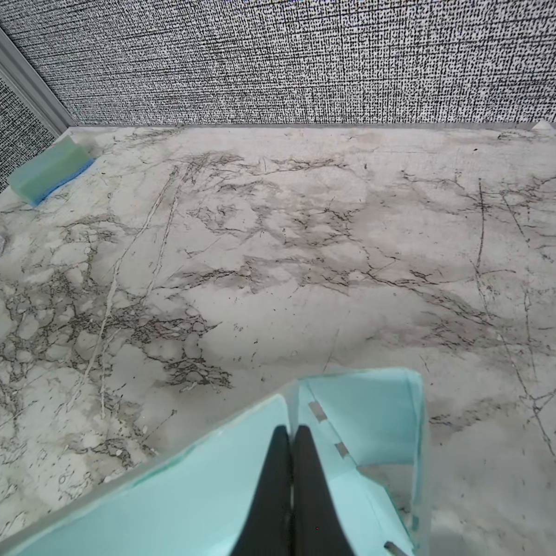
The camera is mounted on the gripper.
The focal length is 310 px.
How wide is the teal sponge block, so I know how far to open the claw in metres?
Answer:
0.058 m
Camera distance of the teal sponge block in metres?
Answer:
0.477 m
